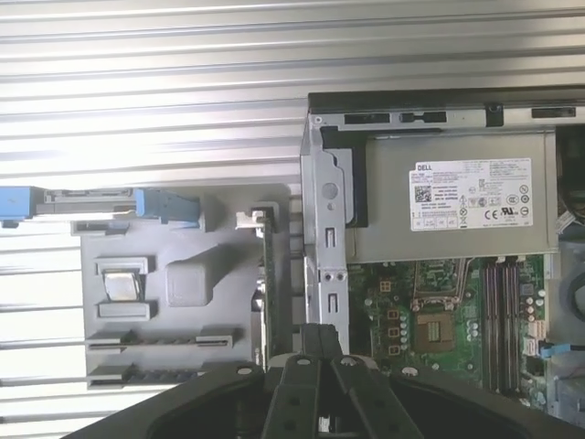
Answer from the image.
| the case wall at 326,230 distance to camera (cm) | 21 |
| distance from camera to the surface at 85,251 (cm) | 37 |
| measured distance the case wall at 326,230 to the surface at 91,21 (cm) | 35 |
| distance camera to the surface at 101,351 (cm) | 35 |
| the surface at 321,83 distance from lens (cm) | 37 |
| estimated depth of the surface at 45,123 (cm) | 37 |
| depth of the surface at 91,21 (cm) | 37 |
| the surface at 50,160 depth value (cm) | 37 |
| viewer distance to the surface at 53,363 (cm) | 38 |
